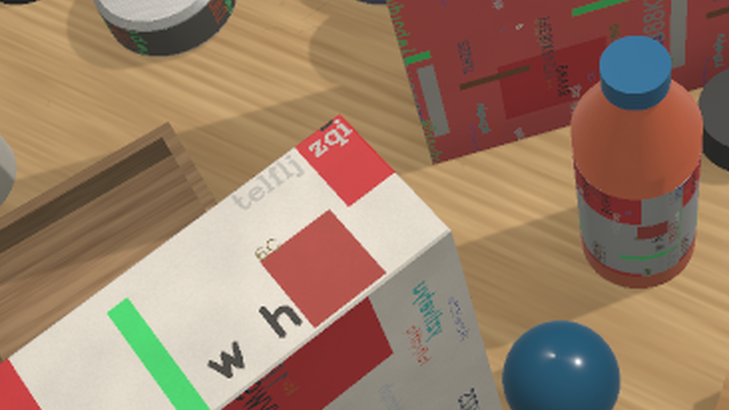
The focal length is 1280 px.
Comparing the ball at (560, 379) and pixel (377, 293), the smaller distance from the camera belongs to pixel (377, 293).
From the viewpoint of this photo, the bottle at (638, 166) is 563 millimetres away.
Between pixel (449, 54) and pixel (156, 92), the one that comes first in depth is pixel (449, 54).
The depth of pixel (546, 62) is 663 millimetres.
